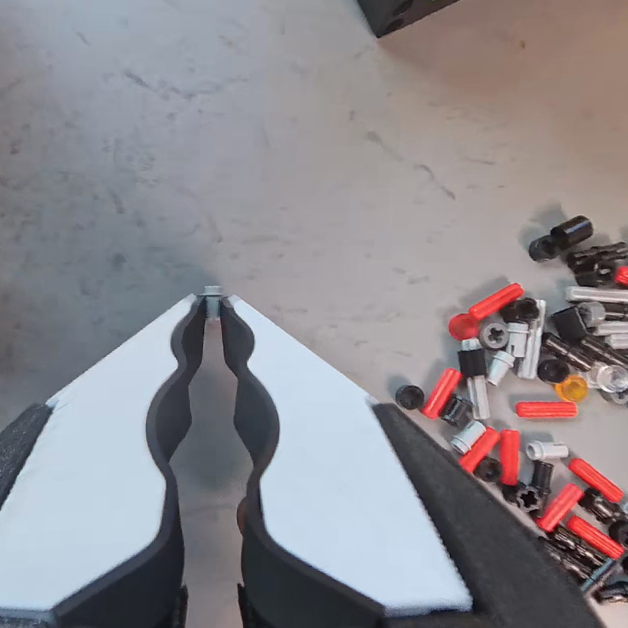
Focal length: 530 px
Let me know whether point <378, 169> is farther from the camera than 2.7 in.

Yep.

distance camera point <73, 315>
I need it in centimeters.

About 14.8 cm.

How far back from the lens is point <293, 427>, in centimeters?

About 9.0 cm.

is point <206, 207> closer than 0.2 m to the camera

Yep.

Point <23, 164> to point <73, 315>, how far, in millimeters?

About 49 mm.

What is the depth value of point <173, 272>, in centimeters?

About 15.6 cm.

